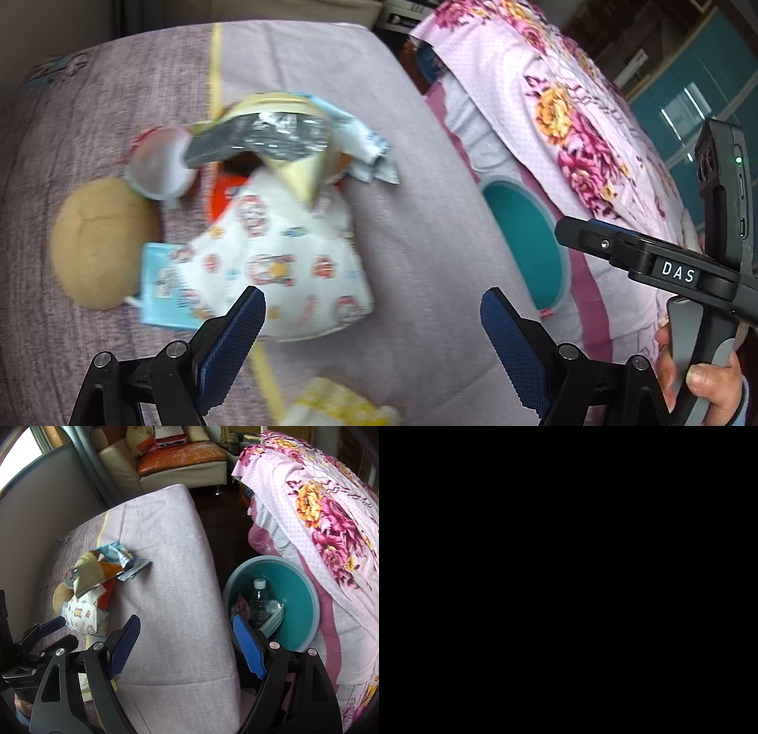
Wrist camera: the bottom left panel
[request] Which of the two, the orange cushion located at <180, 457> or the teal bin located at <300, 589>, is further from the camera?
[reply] The orange cushion.
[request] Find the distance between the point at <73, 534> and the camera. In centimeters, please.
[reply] About 39.8 cm.
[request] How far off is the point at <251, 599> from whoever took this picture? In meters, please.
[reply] About 0.378 m.
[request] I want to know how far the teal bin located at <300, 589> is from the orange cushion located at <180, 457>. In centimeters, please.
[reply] About 104.2 cm.
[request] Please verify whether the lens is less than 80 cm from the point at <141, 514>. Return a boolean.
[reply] True
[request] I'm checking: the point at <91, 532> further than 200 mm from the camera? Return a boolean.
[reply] True
